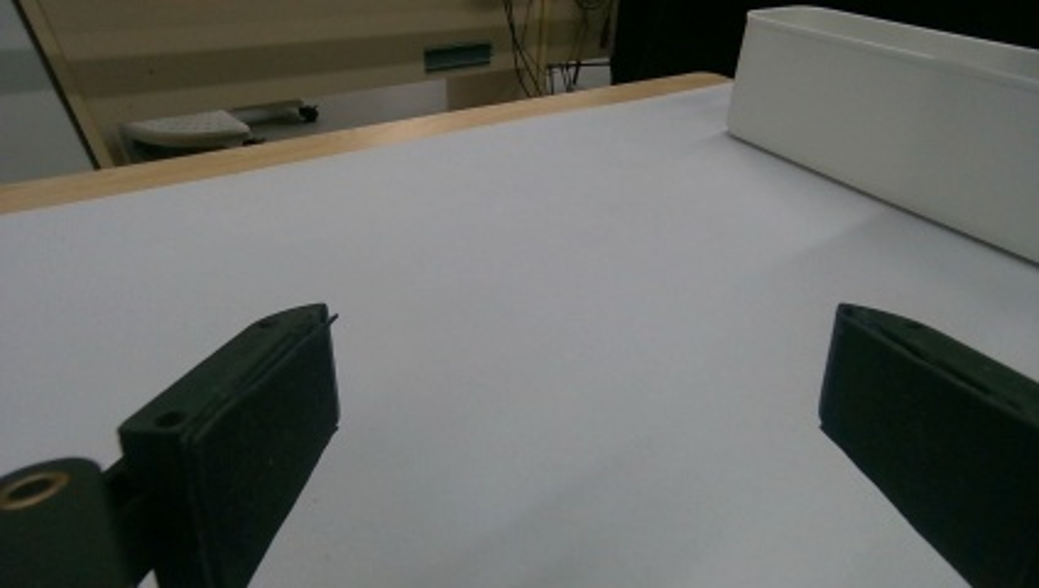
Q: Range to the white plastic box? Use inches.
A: 12.9
